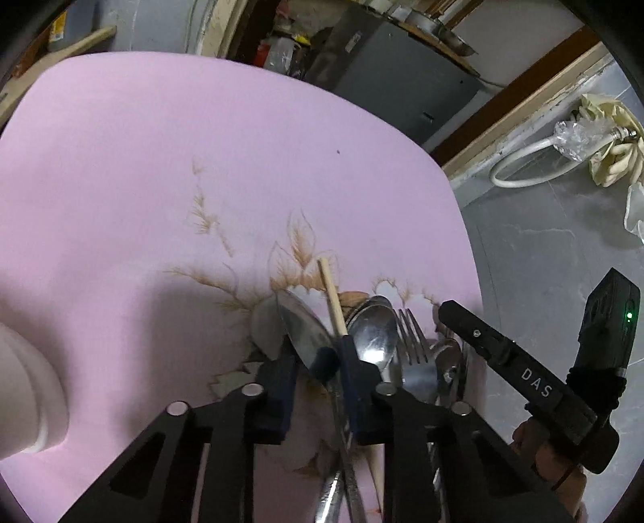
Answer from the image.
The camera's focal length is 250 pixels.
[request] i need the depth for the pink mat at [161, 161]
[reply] 4.7 inches
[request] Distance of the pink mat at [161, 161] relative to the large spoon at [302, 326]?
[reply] 5.2 inches
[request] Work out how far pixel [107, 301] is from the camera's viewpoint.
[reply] 3.5 inches
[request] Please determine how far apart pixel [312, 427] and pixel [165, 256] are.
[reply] 4.6 inches
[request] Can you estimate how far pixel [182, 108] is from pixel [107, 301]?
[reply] 5.4 inches
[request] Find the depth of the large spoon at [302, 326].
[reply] 4.6 inches
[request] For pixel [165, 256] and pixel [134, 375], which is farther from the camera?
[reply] Pixel [165, 256]
